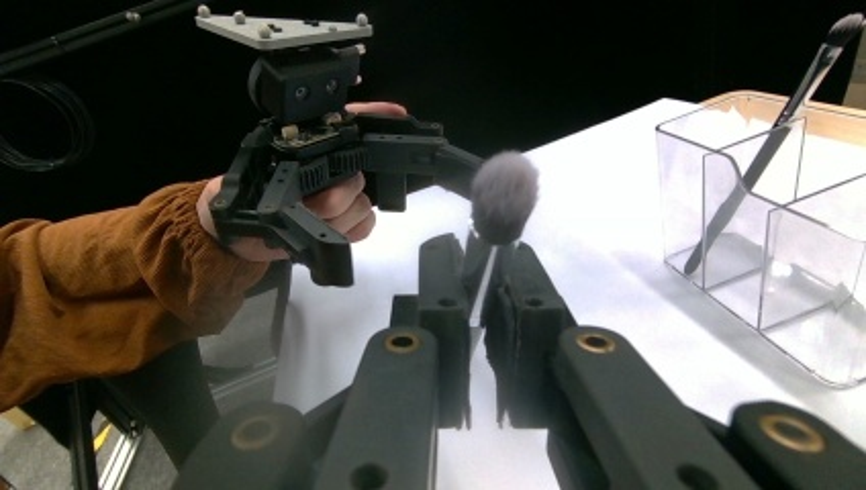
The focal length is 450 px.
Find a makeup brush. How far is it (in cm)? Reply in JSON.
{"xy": [809, 82], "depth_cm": 22.4}
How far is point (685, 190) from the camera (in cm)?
25.6
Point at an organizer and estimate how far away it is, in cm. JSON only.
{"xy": [781, 266], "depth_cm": 20.6}
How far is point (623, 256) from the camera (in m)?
0.330
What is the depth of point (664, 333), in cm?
26.1
